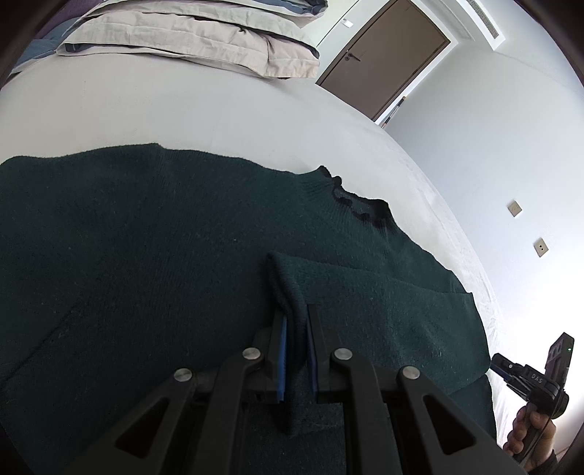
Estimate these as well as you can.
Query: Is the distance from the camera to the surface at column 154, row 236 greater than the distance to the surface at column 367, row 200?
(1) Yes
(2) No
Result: (2) No
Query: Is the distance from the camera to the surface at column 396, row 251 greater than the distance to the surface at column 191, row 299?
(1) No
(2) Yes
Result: (2) Yes
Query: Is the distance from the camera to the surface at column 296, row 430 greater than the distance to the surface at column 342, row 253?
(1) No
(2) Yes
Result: (1) No
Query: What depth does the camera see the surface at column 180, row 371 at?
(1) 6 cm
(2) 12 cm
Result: (1) 6 cm
